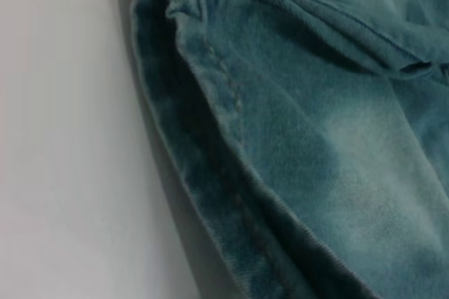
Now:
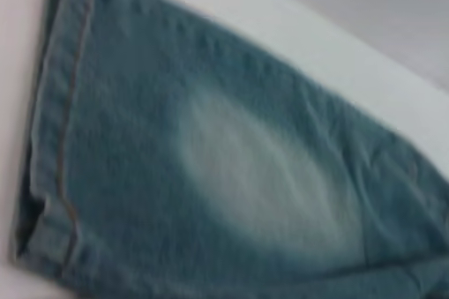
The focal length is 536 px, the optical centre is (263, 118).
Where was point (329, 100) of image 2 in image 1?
out of view
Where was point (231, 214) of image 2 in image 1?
out of view
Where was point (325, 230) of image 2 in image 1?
out of view
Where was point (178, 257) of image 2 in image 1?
out of view
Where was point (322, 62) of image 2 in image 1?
out of view
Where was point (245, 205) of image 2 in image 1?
out of view
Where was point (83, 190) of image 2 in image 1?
out of view
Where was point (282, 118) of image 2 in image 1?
out of view
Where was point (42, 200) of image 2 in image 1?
out of view
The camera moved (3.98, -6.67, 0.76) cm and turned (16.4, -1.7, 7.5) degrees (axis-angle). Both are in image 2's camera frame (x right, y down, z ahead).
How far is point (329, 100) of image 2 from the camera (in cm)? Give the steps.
Match in image 1: out of view, so can't triangulate
Depth ≈ 45.1 cm
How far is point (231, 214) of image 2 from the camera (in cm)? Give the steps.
Match in image 1: out of view, so can't triangulate
Depth ≈ 29.1 cm
